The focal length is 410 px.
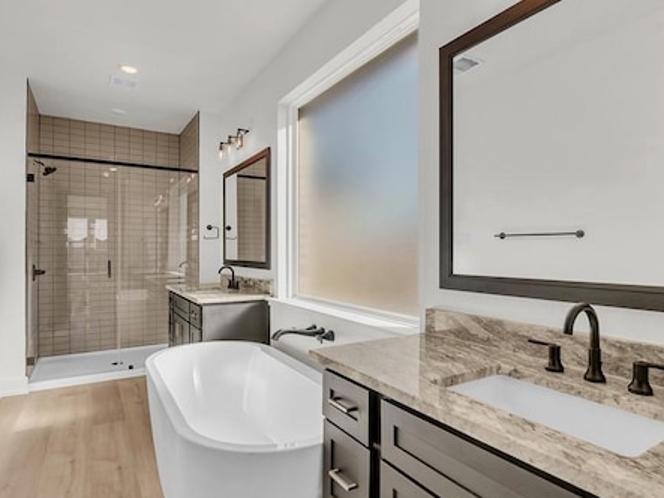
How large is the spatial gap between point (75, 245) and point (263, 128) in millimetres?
2675

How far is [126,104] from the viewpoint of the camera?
3975 millimetres

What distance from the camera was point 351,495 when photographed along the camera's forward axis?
1161mm

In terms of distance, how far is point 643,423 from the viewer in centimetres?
89

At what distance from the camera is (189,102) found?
3948 millimetres

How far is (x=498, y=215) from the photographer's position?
4.76ft

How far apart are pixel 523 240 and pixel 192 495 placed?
147 centimetres

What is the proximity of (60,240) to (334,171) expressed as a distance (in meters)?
3.41

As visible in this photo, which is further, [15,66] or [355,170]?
[15,66]

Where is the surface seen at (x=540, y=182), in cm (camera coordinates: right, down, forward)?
(65, -21, 132)

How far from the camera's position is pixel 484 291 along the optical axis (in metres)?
1.46

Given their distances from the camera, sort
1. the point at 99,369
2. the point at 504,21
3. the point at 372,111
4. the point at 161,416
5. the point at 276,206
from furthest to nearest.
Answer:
the point at 99,369 > the point at 276,206 > the point at 372,111 > the point at 161,416 > the point at 504,21

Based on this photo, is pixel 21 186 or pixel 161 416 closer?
pixel 161 416

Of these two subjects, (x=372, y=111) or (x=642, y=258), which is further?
(x=372, y=111)

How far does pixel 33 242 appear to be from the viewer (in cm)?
377

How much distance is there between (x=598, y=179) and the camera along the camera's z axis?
3.83ft

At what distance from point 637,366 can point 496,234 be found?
0.60 m

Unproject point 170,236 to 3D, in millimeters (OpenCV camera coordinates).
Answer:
(-1896, -144, 4728)

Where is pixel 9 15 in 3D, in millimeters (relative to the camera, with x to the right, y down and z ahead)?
(-1961, -1412, 2480)

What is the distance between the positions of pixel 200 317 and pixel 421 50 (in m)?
2.19

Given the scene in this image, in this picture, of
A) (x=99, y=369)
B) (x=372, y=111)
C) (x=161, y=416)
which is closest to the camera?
(x=161, y=416)

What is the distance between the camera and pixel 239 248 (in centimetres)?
365

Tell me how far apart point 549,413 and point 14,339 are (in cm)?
381
